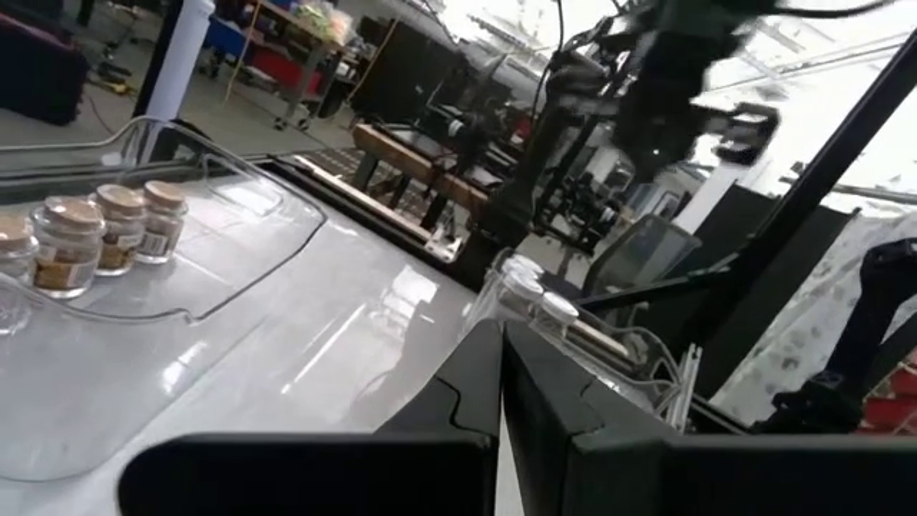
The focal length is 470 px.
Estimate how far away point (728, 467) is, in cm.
3.5
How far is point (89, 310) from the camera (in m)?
0.32
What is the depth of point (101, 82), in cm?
314.1
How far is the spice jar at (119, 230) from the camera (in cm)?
36.3
